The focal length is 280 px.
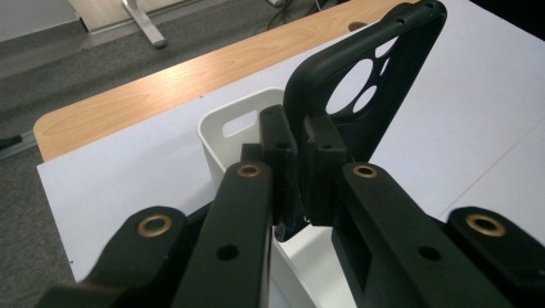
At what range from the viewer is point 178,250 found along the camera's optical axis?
6.0cm

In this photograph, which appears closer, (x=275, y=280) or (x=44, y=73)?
(x=275, y=280)

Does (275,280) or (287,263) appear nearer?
(287,263)

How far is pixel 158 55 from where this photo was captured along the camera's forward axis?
4.682ft

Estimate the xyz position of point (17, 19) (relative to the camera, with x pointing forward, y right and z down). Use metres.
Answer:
(1.343, -1.229, -0.649)

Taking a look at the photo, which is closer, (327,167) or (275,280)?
(327,167)

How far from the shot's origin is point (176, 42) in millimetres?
1490

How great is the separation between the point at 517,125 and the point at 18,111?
1644 mm

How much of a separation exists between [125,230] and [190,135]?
29.3cm

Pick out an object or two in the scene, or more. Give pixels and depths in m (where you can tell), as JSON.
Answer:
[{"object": "case", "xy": [386, 82]}, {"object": "bin", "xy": [225, 137], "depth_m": 0.278}]

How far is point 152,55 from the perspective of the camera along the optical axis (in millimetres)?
1424

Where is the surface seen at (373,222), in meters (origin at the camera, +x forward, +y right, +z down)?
(0.061, 0.022, 0.015)

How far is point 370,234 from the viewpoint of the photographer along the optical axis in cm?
6.2

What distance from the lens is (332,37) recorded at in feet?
1.68

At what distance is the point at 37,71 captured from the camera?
4.309ft

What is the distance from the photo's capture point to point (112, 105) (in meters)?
0.39

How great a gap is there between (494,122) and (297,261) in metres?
0.35

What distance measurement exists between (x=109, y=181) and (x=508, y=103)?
55.7 cm
